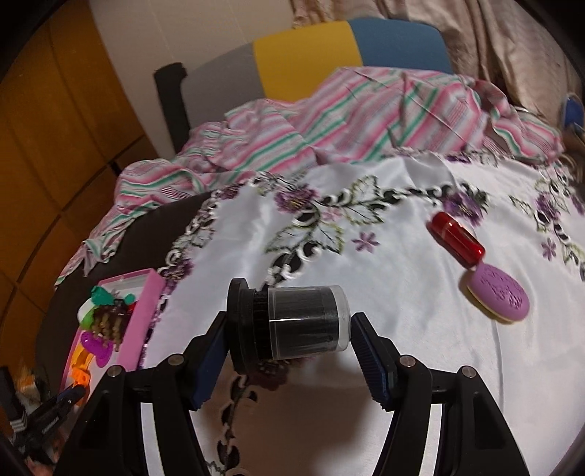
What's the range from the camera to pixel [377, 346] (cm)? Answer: 9 centimetres
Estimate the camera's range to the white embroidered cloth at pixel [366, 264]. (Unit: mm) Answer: 211 millimetres
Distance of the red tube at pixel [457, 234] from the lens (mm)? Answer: 181 millimetres
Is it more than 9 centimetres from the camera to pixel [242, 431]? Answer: yes
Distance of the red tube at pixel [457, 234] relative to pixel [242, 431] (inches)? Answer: 10 inches
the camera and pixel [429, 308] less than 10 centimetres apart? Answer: no
